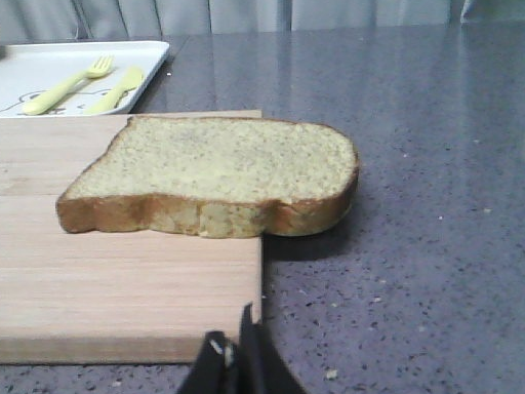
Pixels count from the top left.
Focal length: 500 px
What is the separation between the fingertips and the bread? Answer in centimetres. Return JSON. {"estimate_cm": 15.4}
